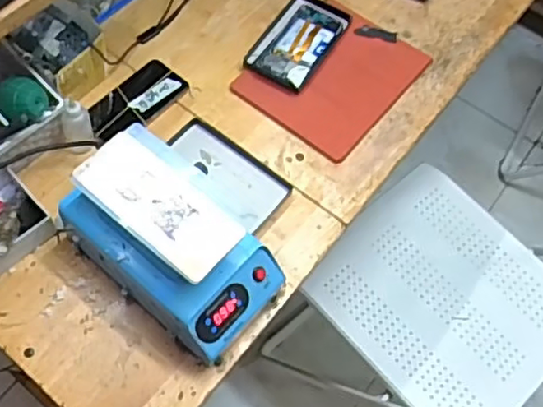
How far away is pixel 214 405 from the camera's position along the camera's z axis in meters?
1.376

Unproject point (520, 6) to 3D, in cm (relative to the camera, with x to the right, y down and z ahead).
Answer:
(37.5, -30.0, 100.4)

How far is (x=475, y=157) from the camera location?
1.655m

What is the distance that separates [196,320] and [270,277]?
105mm

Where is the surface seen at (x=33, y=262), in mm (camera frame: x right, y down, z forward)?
(-289, 72, 767)

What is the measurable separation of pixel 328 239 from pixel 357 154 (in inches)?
5.18

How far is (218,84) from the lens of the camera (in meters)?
0.910

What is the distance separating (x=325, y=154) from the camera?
2.879 feet

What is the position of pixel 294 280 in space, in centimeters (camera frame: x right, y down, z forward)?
(2.6, 9.4, 79.7)

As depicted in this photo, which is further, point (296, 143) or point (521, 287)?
point (521, 287)

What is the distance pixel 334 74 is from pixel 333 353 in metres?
0.699

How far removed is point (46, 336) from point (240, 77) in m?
0.433

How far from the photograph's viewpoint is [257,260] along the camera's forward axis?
73.1cm

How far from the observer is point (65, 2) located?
32.73 inches

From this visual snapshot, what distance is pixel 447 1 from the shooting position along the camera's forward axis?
100.5cm

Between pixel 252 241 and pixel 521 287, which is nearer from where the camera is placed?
pixel 252 241

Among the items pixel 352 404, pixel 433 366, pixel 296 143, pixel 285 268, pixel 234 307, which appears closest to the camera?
pixel 234 307

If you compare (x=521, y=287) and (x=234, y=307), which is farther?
(x=521, y=287)

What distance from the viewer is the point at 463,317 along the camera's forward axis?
3.608ft

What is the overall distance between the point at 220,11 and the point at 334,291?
48.3cm

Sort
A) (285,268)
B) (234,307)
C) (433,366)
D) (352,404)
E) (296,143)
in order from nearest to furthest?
(234,307), (285,268), (296,143), (433,366), (352,404)

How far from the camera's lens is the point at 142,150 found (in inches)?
27.95

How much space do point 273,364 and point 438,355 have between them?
17.13 inches
